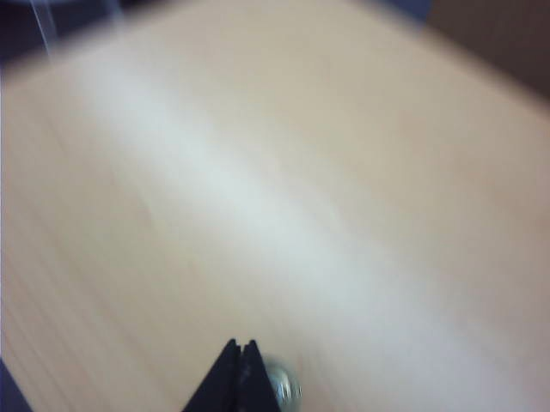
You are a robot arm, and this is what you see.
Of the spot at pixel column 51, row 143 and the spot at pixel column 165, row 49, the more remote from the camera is the spot at pixel column 165, row 49.
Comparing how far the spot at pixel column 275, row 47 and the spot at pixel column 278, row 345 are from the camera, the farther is the spot at pixel column 275, row 47.
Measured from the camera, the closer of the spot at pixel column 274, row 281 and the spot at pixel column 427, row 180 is the spot at pixel column 274, row 281.
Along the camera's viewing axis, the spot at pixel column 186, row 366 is 38.8 cm out.
